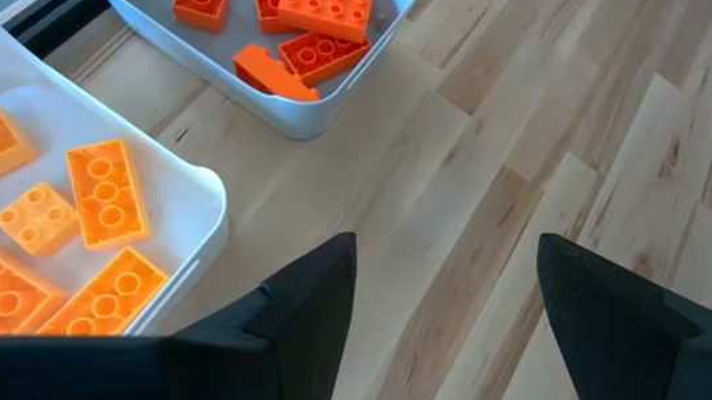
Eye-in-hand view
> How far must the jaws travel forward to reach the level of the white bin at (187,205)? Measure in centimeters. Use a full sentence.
For the fingertips to be even with the white bin at (187,205), the arm must advance 17.3 centimeters.
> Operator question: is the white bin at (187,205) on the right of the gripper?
no
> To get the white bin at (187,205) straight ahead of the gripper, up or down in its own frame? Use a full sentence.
For pointing at the white bin at (187,205), the required vertical shift in the end effector's frame is down.
